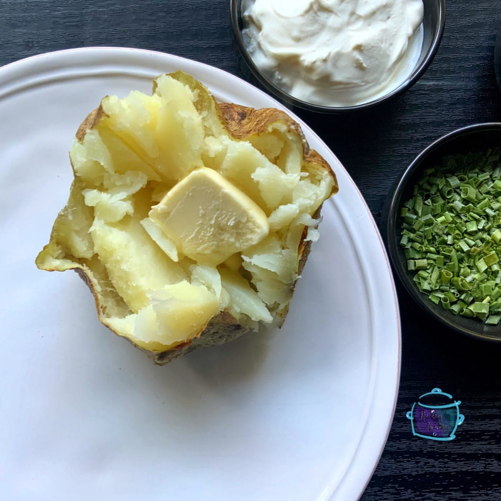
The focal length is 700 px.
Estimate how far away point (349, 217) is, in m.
0.298
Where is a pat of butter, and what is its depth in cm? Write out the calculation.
Pixel: (210, 217)
Edge pixels: (155, 205), (268, 232)
Size in the image = sqrt((268 - 155)**2 + (232 - 205)**2) = 116 px
Physical size ~ 4.0 cm
Depth = focal length * physical size / size in the image = 700 * 4.0 / 116 = 24.1 cm
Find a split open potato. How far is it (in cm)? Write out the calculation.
Pixel: (188, 216)
Edge pixels: (98, 316), (284, 113)
Size in the image = sqrt((284 - 98)**2 + (316 - 113)**2) = 275 px
Physical size ~ 9.7 cm
Depth = focal length * physical size / size in the image = 700 * 9.7 / 275 = 24.7 cm
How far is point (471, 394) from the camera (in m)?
0.322
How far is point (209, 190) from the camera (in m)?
0.241
